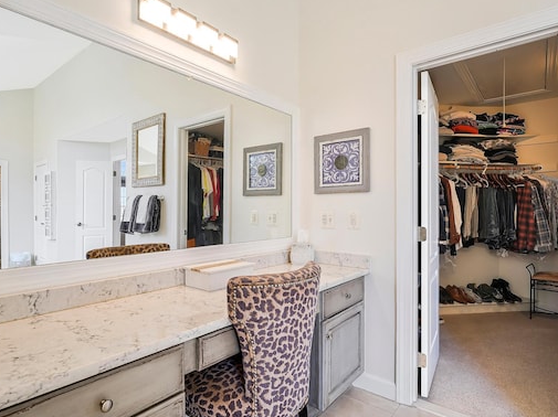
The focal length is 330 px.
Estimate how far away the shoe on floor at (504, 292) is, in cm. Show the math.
Edge pixels: (494, 278), (515, 302)
True size across the view ~ 38.1 cm
Size in pixels = sqrt((515 - 494)**2 + (302 - 278)**2) = 32 px
Distance = focal length * true size / size in pixels = 330 * 38.1 / 32 = 392.9 cm
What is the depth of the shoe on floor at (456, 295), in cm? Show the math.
Edge pixels: (450, 285), (465, 304)
True size across the view ~ 27.9 cm
Size in pixels = sqrt((465 - 450)**2 + (304 - 285)**2) = 24 px
Distance = focal length * true size / size in pixels = 330 * 27.9 / 24 = 383.6 cm
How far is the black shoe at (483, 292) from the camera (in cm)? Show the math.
Edge pixels: (474, 291), (495, 291)
True size across the view ~ 24.6 cm
Size in pixels = 495 - 474 = 21 px
Distance = focal length * true size / size in pixels = 330 * 24.6 / 21 = 386.6 cm
